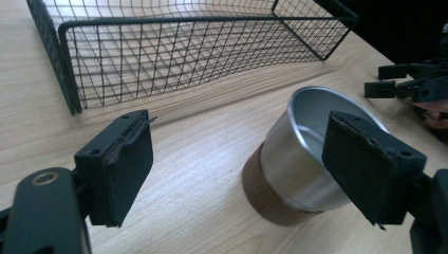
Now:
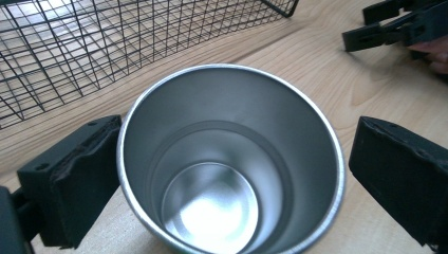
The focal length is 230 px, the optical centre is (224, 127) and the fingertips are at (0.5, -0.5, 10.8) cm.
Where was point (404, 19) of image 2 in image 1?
[414, 82]
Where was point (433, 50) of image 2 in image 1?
[431, 109]
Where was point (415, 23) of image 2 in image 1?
[423, 87]
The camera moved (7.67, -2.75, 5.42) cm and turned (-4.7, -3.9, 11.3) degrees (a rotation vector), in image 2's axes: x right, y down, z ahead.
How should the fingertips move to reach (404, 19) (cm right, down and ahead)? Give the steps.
In image 1: (414, 82)
Lens distortion: small
With the camera's turn undone = (414, 82) rotated by (4.7, 3.9, -11.3) degrees = (432, 17)
Shift in x = 432 - 404 = 28 px
Pixels from centre = 432 - 224 = 208 px
Depth = (focal length × move right - pixels from centre × move ahead) / shift = (230 × 7.67 - 208 × 5.42) / 28 = (1764.1 - 1127.36) / 28 = 636.74 / 28 = 22.7 cm
Right of the camera ≈ 18.0 cm
Down from the camera ≈ -10.7 cm
Offset = (right, down, depth) - fingertips = (18.0, -10.7, 22.7) - (0.5, -0.5, 10.8) = (17.5, -10.2, 11.9) cm
Between the fingers? no
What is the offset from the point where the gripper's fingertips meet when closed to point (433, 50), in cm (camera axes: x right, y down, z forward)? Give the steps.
In image 1: (431, 109)
Lens distortion: small
With the camera's turn undone = (431, 109) rotated by (4.7, 3.9, -11.3) degrees = (455, 43)
Shift in x = 455 - 433 = 22 px
Pixels from centre = 455 - 224 = 231 px
Depth = (focal length × move right - pixels from centre × move ahead) / shift = (230 × 7.67 - 231 × 5.42) / 22 = (1764.1 - 1252.02) / 22 = 512.08 / 22 = 23.3 cm
Right of the camera ≈ 21.4 cm
Down from the camera ≈ -7.8 cm
Offset = (right, down, depth) - fingertips = (21.4, -7.8, 23.3) - (0.5, -0.5, 10.8) = (20.9, -7.3, 12.5) cm
Between the fingers? no
